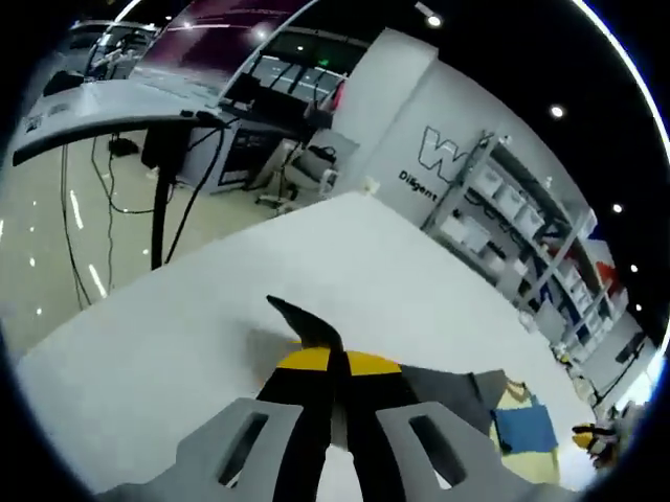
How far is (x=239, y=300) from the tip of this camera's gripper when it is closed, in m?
0.122

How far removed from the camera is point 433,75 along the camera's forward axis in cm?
189.6

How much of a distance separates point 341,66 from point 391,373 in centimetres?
373.1

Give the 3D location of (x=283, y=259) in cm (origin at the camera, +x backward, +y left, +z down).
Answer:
(-29.1, 7.5, 1.2)

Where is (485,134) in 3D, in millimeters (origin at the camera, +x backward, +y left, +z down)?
(-1974, -1752, -1397)

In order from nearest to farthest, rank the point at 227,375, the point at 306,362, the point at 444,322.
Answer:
the point at 306,362 < the point at 227,375 < the point at 444,322

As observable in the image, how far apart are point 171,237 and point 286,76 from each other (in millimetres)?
3220

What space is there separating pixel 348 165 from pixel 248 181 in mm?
1092

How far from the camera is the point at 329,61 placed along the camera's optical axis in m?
2.510

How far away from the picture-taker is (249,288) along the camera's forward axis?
0.220 m

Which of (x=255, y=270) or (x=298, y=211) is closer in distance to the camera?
(x=255, y=270)

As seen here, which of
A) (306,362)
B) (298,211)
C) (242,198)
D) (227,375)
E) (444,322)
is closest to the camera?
(306,362)

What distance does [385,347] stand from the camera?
0.824 ft

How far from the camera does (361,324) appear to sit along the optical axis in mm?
266

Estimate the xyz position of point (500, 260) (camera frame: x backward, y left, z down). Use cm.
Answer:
(-192.1, -172.8, 11.1)

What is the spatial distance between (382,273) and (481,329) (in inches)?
12.20

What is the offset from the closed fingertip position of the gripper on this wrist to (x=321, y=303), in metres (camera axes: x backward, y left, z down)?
(-0.137, 0.019, 0.014)

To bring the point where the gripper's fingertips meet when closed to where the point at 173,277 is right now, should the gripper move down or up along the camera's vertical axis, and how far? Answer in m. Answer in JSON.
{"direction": "up", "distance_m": 0.024}

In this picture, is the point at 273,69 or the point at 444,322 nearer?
the point at 444,322

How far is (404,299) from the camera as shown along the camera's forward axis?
0.375 meters

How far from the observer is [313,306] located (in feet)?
0.816

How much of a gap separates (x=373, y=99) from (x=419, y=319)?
2456 millimetres

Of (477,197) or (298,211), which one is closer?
(298,211)

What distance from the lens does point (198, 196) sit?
64.30 inches

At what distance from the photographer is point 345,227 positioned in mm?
508

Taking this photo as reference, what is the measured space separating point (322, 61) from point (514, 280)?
13.054 ft

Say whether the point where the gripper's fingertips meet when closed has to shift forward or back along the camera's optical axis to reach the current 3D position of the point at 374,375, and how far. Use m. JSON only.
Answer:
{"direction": "back", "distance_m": 0.042}
